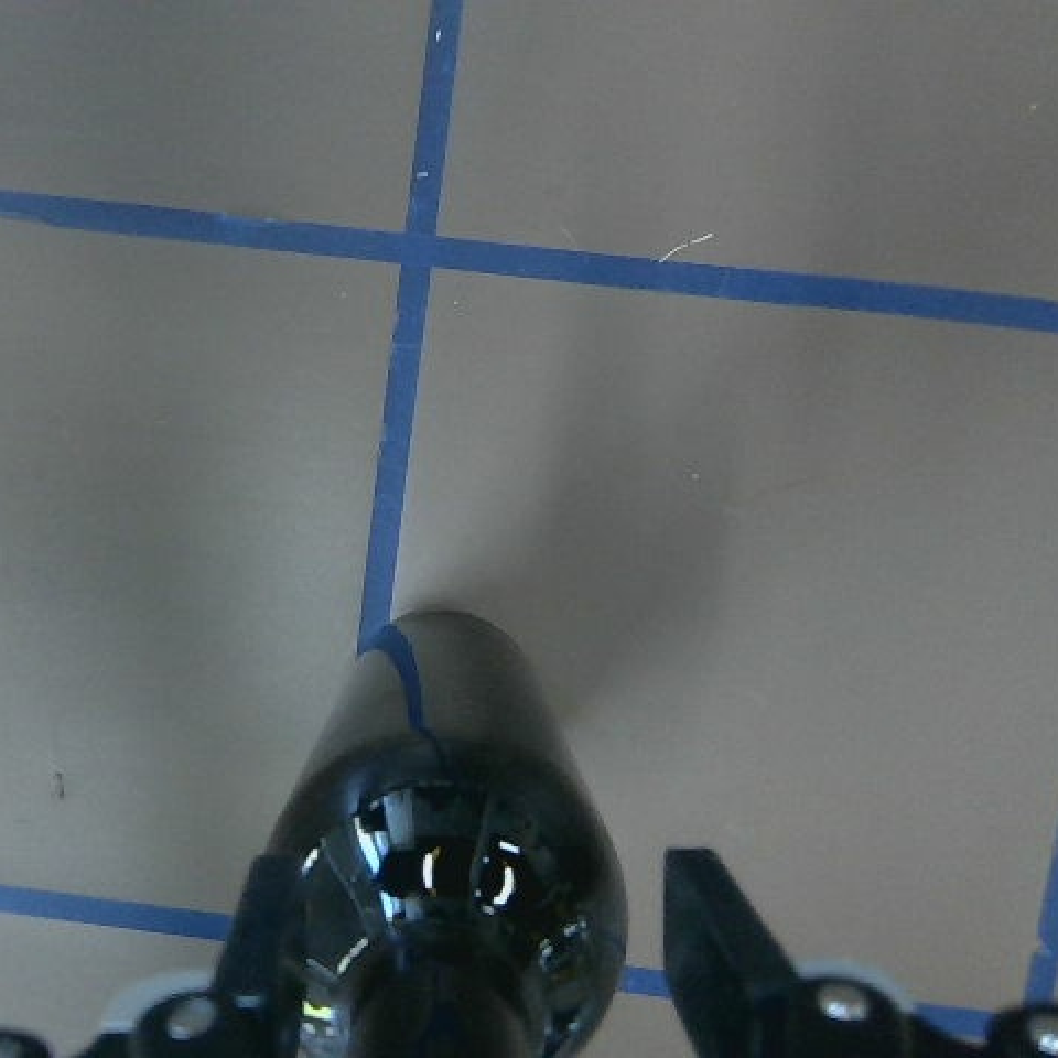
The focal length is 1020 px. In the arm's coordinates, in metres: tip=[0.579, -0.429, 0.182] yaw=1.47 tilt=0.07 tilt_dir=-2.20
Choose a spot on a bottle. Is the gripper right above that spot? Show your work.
Bottle: pixel (437, 814)
Where the gripper would land: (482, 843)
Offset right in the image ~ -0.007 m
Offset up in the image ~ 0.004 m
Image right, in the arm's axes = (cos(yaw), sin(yaw)) = (cos(1.47), sin(1.47)) = (0.101, 0.995)
Image up, in the arm's axes = (-sin(yaw), cos(yaw)) = (-0.995, 0.101)
Move = offset right * image right + offset up * image up = -0.007 * (0.101, 0.995) + 0.004 * (-0.995, 0.101) = (-0.005, -0.007) m
New position = tip + move = (0.579, -0.429) + (-0.005, -0.007) = (0.574, -0.436) m
Length of the move = sqrt((-0.005)**2 + (-0.007)**2) = 0.009 m
Lined up (within 0.02 m)? 0.009 < 0.02, so yes
